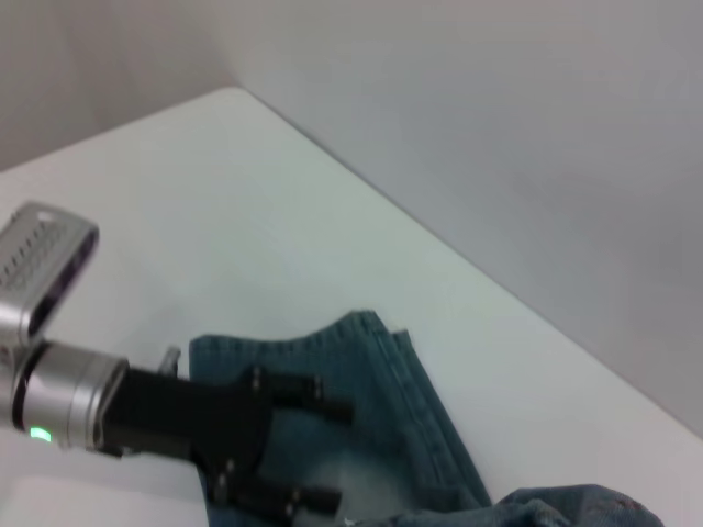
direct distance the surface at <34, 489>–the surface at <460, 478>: 0.32 m
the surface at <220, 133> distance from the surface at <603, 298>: 0.52 m
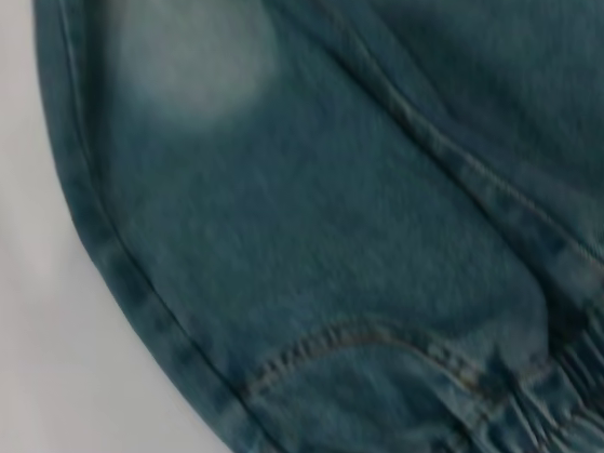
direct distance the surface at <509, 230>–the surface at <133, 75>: 0.23 m
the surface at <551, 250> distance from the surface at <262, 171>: 0.15 m
